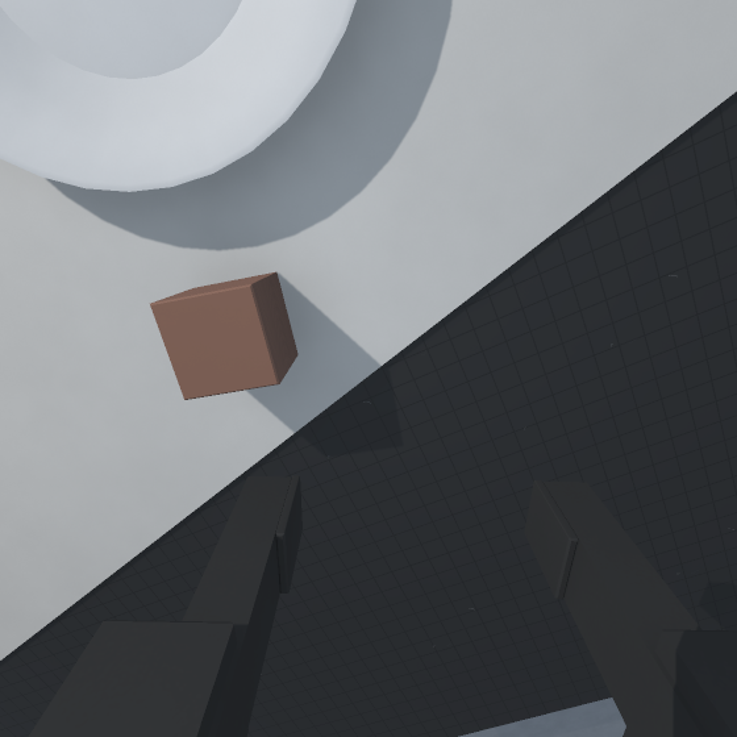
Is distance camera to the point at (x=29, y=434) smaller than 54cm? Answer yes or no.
yes
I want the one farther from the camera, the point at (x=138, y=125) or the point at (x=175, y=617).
The point at (x=175, y=617) is further.
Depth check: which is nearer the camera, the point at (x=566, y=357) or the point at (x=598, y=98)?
Looks like the point at (x=598, y=98).
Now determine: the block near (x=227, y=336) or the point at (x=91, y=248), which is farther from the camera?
The point at (x=91, y=248) is further away.
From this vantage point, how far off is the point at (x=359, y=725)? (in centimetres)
Roughly 34.5cm.
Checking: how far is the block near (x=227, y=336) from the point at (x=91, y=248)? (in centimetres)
That's roughly 10.2cm.
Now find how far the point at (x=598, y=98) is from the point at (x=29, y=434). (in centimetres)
I'd say 36.1cm.
